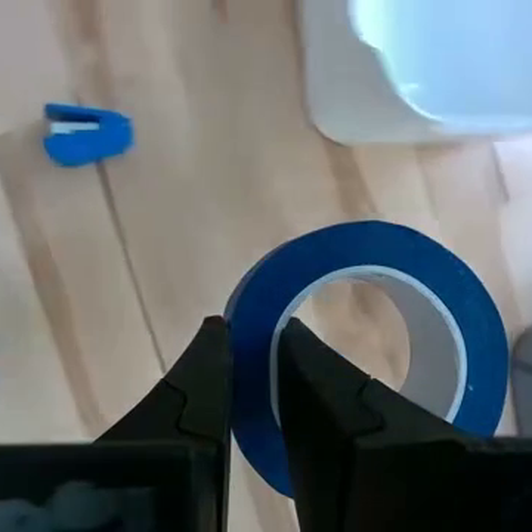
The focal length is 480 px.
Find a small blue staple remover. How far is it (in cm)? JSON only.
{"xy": [87, 138], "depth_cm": 21.3}
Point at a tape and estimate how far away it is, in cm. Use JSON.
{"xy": [376, 251], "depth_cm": 10.6}
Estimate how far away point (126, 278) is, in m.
0.233
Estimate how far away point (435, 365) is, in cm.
11.7
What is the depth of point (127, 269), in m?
0.234
